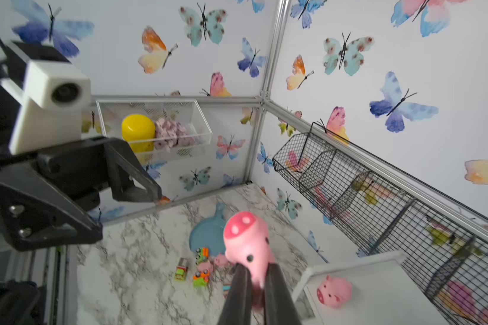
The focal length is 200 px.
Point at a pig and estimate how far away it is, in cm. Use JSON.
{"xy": [334, 289], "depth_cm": 27.0}
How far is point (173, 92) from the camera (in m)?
0.663
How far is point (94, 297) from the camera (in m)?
0.508
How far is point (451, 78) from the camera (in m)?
0.408
